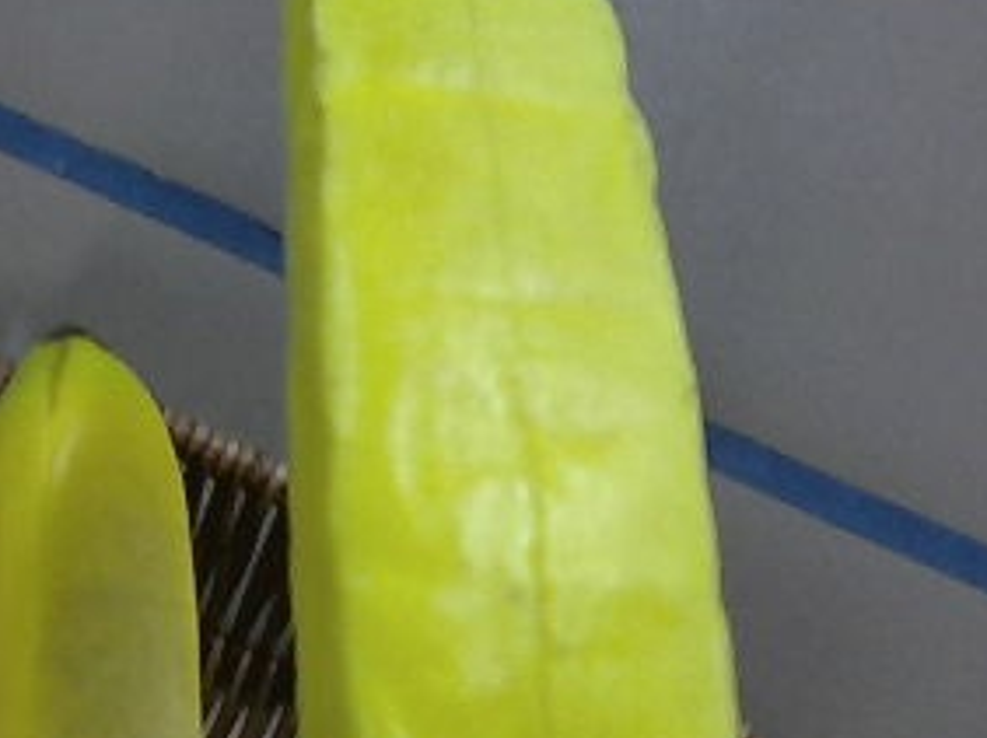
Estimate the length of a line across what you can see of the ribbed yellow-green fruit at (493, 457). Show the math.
Physical span ≈ 3.3 cm
Endpoints: (291, 467), (700, 447)
Span in pixels = √((700 - 291)² + (467 - 447)²) = 409 px
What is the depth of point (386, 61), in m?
0.137
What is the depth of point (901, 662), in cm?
35.6
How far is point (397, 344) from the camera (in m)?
0.127
